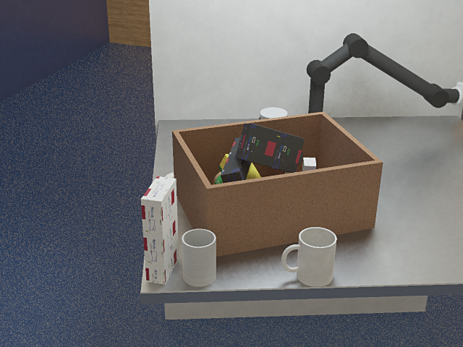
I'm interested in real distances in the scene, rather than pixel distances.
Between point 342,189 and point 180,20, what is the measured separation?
78.5 centimetres

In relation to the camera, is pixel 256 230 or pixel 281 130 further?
pixel 281 130

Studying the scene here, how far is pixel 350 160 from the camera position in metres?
1.546

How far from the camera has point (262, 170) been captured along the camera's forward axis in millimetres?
1685

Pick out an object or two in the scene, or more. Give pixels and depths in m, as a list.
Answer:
- box [160, 229]: 1.251 m
- block [309, 164]: 1.538 m

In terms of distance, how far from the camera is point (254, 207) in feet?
4.503

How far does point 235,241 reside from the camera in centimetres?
139.7

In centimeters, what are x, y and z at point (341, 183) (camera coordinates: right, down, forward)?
(23.9, 2.1, 141.6)

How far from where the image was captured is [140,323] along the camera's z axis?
2405 mm

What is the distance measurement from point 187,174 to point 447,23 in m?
0.996

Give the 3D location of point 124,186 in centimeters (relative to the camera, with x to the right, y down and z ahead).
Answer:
(-54.3, 6.4, 332.3)

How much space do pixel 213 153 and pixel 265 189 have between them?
29.3cm

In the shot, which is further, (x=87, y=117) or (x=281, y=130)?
(x=87, y=117)

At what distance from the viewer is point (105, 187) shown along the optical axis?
3.309 m

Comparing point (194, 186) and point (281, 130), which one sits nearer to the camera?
point (194, 186)

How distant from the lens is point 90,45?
526.0 centimetres

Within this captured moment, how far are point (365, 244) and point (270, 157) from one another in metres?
0.287

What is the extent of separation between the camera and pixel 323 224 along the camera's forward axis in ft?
4.766
